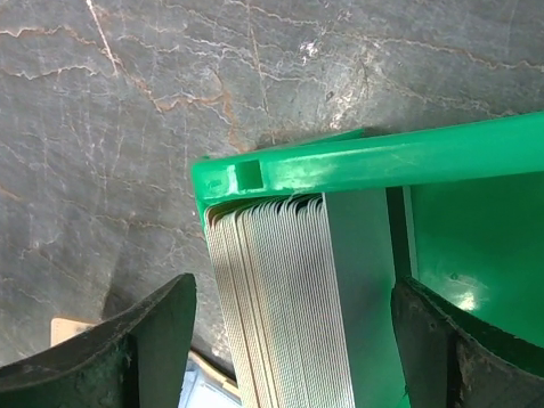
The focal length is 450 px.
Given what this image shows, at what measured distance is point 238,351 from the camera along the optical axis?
0.15 m

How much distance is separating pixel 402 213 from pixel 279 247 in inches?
2.07

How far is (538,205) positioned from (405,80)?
0.210ft

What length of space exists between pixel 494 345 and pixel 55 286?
10.81 inches

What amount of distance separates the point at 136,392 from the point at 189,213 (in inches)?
5.29

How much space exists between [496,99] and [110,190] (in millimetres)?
190

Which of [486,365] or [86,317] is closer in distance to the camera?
[486,365]

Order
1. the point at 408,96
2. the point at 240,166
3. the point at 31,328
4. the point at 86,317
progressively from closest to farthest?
the point at 240,166 < the point at 408,96 < the point at 86,317 < the point at 31,328

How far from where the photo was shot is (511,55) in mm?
144

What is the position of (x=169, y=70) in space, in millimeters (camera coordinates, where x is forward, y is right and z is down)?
(208, -46, -60)

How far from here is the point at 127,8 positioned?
0.21m

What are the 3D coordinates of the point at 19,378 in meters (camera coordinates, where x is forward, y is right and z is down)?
(0.070, -0.039, 0.027)

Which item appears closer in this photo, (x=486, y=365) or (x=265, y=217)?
(x=486, y=365)

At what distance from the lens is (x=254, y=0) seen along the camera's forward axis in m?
0.18

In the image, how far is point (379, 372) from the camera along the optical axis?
5.85 inches

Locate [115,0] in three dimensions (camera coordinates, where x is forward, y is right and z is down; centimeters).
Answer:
(21.3, -7.1, -9.3)

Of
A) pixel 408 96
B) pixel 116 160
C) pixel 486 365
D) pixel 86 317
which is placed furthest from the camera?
pixel 86 317

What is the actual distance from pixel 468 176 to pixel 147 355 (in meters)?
0.08

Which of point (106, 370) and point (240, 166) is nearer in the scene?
point (106, 370)

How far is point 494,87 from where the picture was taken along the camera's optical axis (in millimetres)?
148

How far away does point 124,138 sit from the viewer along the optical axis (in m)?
0.23

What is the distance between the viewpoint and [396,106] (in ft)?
0.54

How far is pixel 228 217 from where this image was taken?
0.470ft
